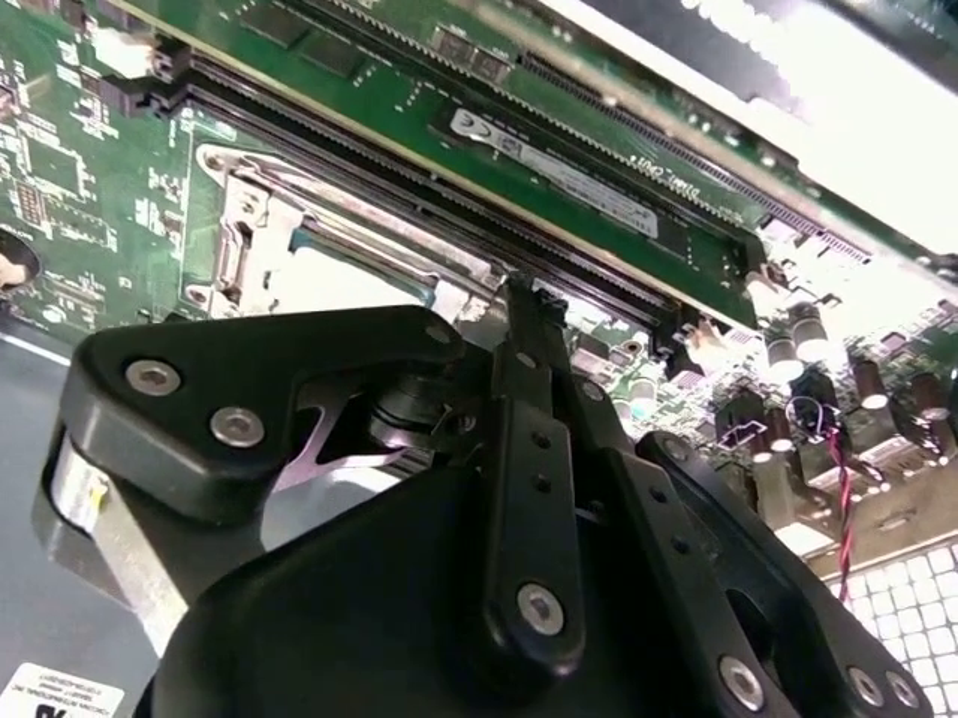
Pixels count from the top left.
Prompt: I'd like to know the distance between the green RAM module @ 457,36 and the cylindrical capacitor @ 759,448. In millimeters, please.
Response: Around 142 mm.

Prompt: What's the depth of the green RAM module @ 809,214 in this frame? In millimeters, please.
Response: Around 59 mm.

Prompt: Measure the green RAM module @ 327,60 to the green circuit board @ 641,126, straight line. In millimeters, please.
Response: Around 60 mm.

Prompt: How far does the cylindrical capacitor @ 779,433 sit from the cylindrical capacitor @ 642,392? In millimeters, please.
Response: Around 41 mm.

